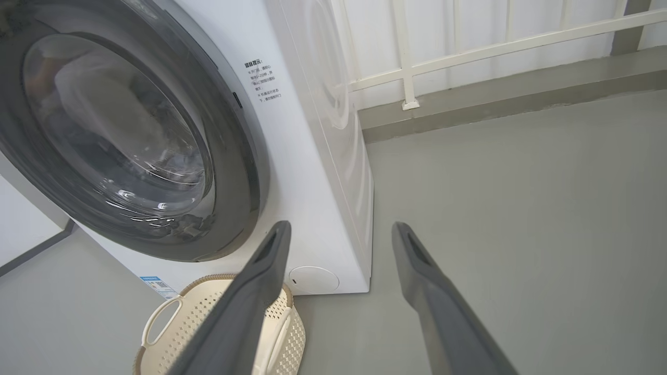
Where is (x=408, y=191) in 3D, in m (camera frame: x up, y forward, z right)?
(-0.018, 0.779, 0.234)

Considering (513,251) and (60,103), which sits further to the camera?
(513,251)

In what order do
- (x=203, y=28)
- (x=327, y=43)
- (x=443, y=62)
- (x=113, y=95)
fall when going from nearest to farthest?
(x=203, y=28) → (x=113, y=95) → (x=327, y=43) → (x=443, y=62)

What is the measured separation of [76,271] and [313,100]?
4.227ft

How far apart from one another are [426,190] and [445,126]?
407 millimetres

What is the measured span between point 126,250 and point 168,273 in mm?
103

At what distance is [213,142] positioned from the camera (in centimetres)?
31.4

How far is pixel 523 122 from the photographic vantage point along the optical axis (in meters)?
0.909

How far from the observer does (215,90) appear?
27.0 centimetres

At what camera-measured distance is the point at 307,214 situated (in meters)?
0.414

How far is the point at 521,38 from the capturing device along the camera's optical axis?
36.24 inches

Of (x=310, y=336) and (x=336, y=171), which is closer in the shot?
(x=336, y=171)

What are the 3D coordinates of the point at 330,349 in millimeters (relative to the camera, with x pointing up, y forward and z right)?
(-308, 471, -4)

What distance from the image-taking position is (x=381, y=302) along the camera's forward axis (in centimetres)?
51.6

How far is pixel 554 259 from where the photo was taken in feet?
1.567

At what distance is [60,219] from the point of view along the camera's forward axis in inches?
53.28

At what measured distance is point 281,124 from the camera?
1.080 ft

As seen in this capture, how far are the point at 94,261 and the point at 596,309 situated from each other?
153.6 centimetres

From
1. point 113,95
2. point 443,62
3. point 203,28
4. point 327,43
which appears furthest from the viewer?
point 443,62

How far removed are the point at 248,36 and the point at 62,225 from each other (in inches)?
74.04

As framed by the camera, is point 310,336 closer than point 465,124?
Yes

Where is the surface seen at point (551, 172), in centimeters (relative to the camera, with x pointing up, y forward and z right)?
(3.5, 66.6, 58.8)

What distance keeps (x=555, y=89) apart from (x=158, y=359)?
1.388m
